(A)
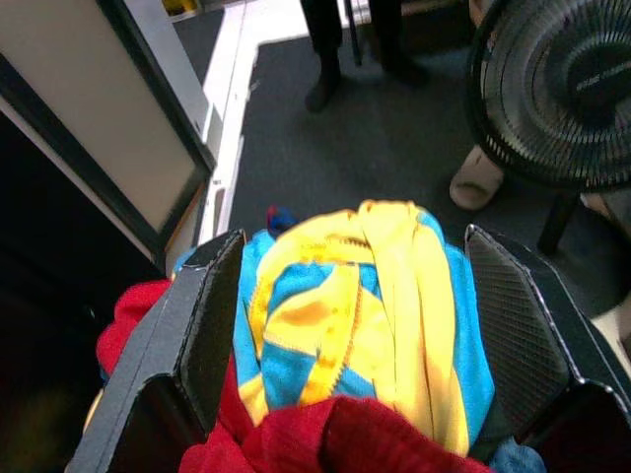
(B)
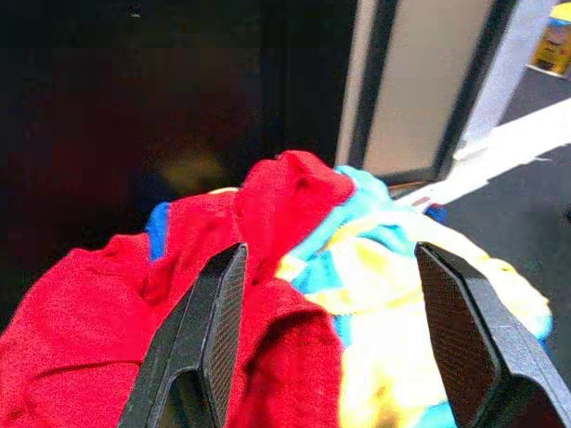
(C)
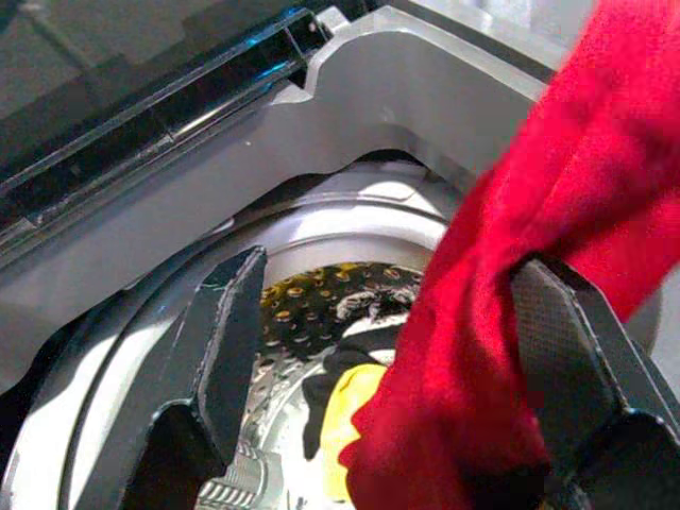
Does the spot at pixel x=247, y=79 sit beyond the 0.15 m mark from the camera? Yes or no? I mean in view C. yes
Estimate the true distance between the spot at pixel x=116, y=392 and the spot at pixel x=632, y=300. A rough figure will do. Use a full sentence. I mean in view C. Measured point to point, the spot at pixel x=116, y=392 and the spot at pixel x=632, y=300 are 0.39 m apart.
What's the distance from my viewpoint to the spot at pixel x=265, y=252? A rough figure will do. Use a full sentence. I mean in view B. The spot at pixel x=265, y=252 appears at a camera distance of 0.27 m.
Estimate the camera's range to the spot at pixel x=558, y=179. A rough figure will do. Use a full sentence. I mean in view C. The spot at pixel x=558, y=179 is at a depth of 0.09 m.
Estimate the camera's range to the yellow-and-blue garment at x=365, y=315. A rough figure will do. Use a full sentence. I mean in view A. Measured from the camera, the yellow-and-blue garment at x=365, y=315 is 0.23 m away.
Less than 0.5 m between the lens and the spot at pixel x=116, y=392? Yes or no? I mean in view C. yes
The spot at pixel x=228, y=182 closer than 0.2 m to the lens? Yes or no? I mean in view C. no
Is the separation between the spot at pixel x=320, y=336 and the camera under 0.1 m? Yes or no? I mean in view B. no
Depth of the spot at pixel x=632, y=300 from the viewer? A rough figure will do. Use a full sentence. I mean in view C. The spot at pixel x=632, y=300 has a depth from the camera of 0.10 m.
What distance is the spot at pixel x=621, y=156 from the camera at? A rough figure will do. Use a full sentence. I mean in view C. The distance between the lens and the spot at pixel x=621, y=156 is 0.08 m.
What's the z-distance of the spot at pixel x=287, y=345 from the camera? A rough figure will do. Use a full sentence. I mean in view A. The distance from the camera to the spot at pixel x=287, y=345 is 0.23 m.
